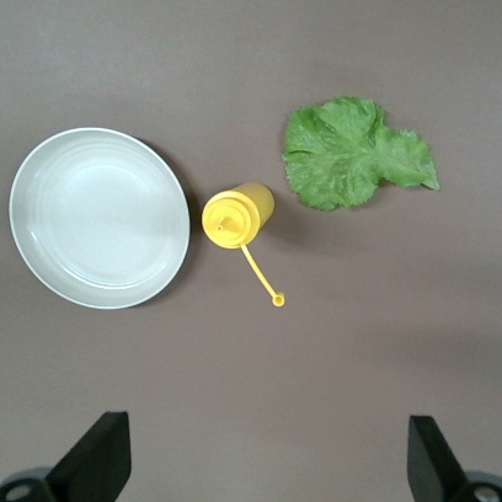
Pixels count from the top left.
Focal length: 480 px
Is the pointing axis of your fingers within 1 in of the yellow squeeze bottle? Answer yes or no.
=> No.
Give the distance from the end effector fingertips to the green lettuce leaf. (in inches) Number only.
=> 14.8
Compared with the jaws, is the beige plate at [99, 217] on the left or the right?
=> left
From the tips of the fingers, how far forward along the approach axis is the yellow squeeze bottle, in inches? Number only.
=> 8.8
Where does the beige plate lie vertically with respect to the gripper's line of approach, according to the wrist camera, in inches?
=> 2.2 up
How much more forward travel do the fingers need to be level with the beige plate, in inches? Number only.
=> 14.9
